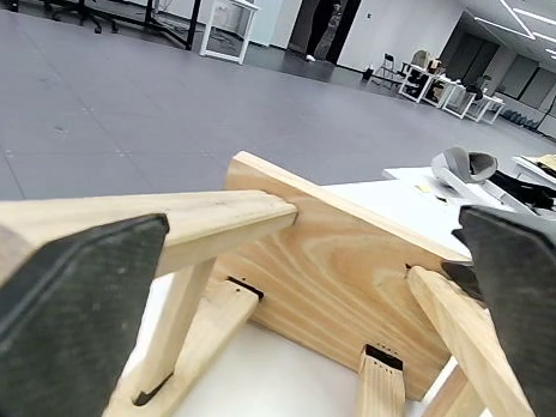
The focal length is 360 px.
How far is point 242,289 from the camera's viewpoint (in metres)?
0.33

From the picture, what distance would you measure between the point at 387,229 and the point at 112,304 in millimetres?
237

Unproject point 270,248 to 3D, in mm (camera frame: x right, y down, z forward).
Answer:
(-6, 34, 308)

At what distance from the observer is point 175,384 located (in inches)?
9.49

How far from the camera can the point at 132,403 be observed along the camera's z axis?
0.23 meters

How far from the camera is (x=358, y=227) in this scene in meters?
0.28

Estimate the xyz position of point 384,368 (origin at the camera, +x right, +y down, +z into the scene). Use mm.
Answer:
(91, 137, 307)

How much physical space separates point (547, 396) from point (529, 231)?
29 mm

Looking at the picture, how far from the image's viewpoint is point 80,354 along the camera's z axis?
64 mm

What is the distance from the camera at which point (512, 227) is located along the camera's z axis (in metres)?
0.07

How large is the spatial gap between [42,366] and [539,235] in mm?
85

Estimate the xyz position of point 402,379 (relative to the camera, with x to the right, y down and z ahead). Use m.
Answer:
(0.104, 0.144, 0.301)

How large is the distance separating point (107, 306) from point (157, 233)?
0.02m

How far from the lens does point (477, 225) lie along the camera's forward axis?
0.284ft

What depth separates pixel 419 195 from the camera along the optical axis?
0.82 m

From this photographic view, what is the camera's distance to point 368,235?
0.28 m
